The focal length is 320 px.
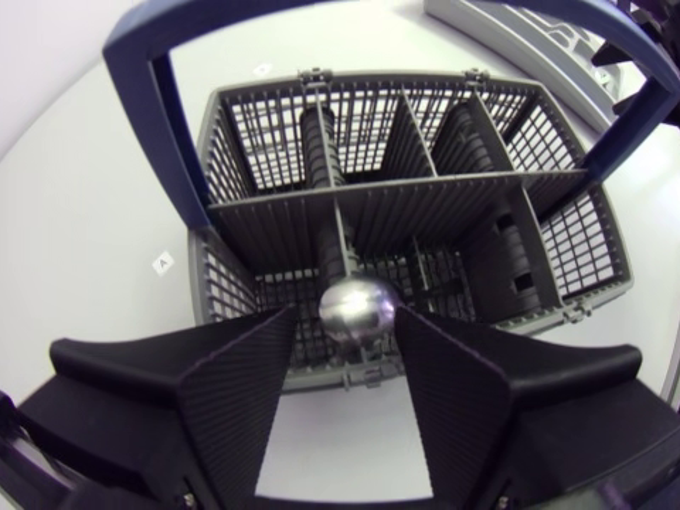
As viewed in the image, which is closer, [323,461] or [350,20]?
[323,461]

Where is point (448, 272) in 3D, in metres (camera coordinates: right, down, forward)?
(0.075, 0.013, 0.215)

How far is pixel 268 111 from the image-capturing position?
0.163m

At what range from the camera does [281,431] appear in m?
0.204

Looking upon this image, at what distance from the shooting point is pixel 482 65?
1.110 ft

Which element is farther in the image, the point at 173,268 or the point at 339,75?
the point at 173,268

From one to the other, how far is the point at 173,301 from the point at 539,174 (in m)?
0.264

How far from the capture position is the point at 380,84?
0.518ft

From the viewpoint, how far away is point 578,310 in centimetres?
11.8

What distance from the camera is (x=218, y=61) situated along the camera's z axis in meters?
0.315

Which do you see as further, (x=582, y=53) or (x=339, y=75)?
(x=582, y=53)

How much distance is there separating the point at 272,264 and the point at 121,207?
0.609ft

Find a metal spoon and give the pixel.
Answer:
(359, 308)

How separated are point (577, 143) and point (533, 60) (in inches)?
10.57

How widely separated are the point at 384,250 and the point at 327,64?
9.67 inches

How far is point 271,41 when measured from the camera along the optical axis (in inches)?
13.00

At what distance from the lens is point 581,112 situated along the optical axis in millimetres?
312

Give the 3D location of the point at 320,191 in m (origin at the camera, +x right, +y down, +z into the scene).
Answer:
(-0.008, -0.026, 0.129)
